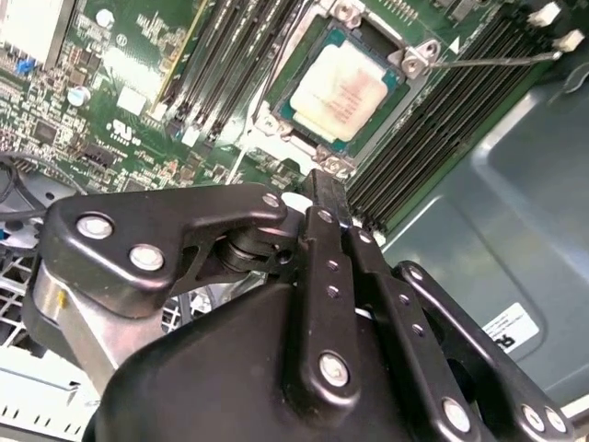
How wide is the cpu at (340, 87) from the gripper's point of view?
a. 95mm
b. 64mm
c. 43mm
c. 43mm
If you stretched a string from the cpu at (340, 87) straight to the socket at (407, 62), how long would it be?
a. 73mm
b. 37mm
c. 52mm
b. 37mm
